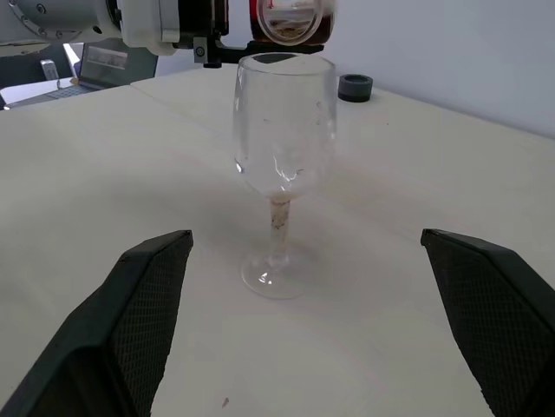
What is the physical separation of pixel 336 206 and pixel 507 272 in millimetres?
303

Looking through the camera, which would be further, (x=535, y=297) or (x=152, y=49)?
(x=152, y=49)

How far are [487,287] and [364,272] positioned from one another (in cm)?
22.8

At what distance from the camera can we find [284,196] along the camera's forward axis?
0.875ft

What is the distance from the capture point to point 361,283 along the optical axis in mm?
286

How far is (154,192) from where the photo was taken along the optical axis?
388 millimetres

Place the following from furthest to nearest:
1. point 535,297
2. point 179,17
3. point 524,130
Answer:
point 524,130 → point 179,17 → point 535,297

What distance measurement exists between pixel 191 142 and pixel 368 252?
0.30 metres

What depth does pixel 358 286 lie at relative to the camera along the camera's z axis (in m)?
0.28

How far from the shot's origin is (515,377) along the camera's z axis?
64mm

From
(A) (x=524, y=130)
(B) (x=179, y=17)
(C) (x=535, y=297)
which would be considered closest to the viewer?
(C) (x=535, y=297)

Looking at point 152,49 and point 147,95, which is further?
point 147,95

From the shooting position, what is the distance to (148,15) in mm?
218

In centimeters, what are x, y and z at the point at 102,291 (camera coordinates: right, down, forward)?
(-3.3, 1.5, 6.5)

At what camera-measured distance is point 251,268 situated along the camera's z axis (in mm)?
296

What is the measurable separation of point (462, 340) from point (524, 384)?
0.02 meters

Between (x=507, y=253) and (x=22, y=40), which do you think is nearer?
(x=507, y=253)

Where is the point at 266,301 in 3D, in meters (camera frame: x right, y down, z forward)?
(-0.006, 0.072, 0.270)

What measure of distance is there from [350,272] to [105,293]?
0.830ft

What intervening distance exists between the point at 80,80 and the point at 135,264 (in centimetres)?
124.6

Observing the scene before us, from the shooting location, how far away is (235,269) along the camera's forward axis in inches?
11.61

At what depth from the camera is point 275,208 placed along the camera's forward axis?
0.28 meters

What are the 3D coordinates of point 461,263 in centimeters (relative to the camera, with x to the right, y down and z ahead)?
(4.5, 1.3, 8.2)
